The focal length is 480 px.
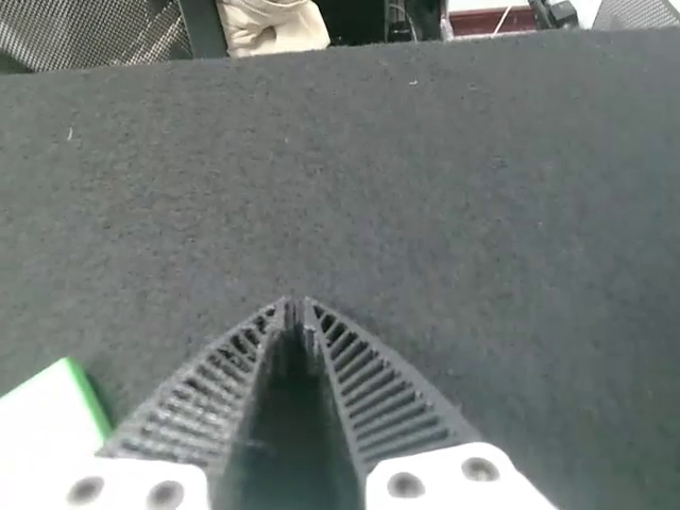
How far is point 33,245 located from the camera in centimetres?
16.0

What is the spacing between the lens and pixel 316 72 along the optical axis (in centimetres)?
18.9

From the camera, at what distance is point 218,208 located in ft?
0.52

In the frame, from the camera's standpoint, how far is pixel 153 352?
131mm

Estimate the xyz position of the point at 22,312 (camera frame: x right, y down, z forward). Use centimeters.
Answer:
(-9.3, 2.0, 14.5)

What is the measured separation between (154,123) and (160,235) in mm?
56

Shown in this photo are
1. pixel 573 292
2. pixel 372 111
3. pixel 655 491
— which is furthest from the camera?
pixel 372 111

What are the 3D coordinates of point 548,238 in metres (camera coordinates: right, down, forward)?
(0.060, -0.002, 0.134)

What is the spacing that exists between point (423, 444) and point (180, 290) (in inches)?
3.42

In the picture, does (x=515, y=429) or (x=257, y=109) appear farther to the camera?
(x=257, y=109)

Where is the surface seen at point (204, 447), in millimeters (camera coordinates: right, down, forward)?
(-22, 34, 81)

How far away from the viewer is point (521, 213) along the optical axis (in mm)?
140

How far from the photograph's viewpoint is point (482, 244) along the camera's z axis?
5.35 inches

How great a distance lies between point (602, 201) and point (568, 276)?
29mm

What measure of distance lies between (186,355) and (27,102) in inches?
5.88

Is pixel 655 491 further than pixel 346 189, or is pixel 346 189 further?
pixel 346 189

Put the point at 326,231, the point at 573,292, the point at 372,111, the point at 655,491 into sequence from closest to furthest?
the point at 655,491 < the point at 573,292 < the point at 326,231 < the point at 372,111

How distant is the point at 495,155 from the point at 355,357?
3.42 inches

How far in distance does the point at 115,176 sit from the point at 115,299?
5.2 centimetres

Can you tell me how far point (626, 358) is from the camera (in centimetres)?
11.3

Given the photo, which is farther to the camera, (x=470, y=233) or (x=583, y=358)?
(x=470, y=233)

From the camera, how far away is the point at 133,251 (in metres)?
0.15

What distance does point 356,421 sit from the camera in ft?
0.29
